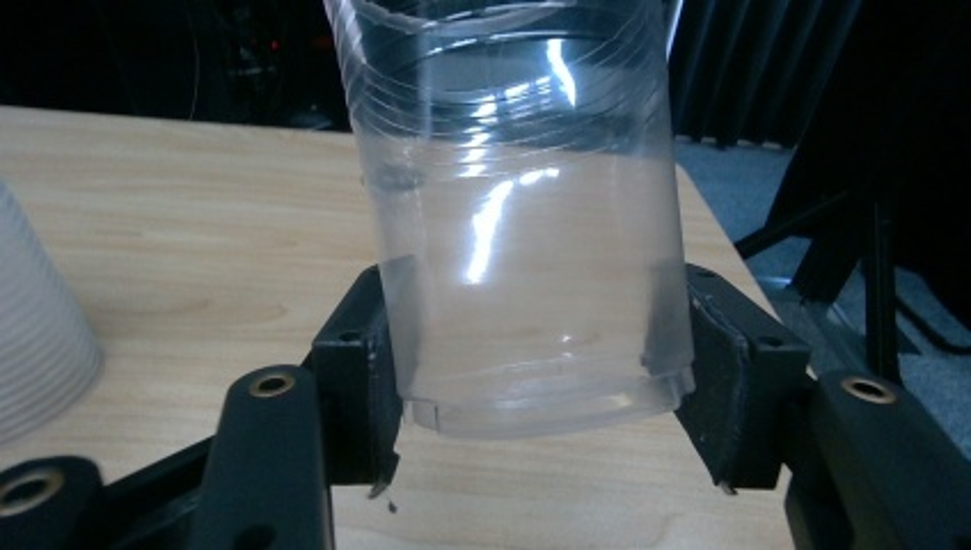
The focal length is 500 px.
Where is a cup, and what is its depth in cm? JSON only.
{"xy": [507, 92], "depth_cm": 6.8}
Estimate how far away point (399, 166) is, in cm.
7.3
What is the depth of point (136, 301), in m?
0.263
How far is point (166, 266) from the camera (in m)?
0.289
